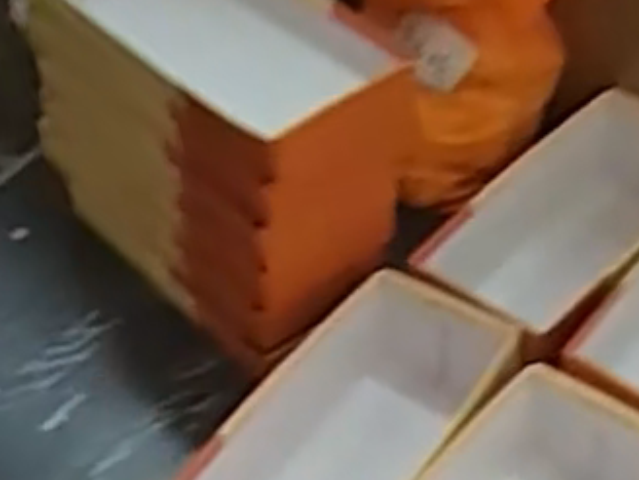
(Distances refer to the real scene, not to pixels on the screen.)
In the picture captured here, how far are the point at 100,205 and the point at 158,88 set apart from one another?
0.222 metres

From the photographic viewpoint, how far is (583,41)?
1197mm

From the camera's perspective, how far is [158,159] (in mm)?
995

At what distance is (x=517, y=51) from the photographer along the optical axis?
3.637 feet

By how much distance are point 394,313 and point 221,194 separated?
6.56 inches

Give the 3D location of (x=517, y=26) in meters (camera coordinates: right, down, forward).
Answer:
(0.165, -0.177, 1.106)

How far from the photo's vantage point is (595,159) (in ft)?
3.675

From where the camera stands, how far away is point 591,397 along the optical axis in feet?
2.954

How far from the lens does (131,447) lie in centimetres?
100.6

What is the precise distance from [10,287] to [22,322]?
52 millimetres

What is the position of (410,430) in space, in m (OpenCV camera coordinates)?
(0.072, 0.151, 1.039)

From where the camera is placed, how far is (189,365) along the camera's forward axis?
3.491 feet

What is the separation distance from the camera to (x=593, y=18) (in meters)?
1.187

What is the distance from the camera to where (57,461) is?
100.8 cm

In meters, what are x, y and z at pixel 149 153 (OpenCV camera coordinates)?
(-0.129, -0.065, 1.005)

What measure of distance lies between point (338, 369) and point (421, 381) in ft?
0.253

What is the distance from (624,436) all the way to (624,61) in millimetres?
430
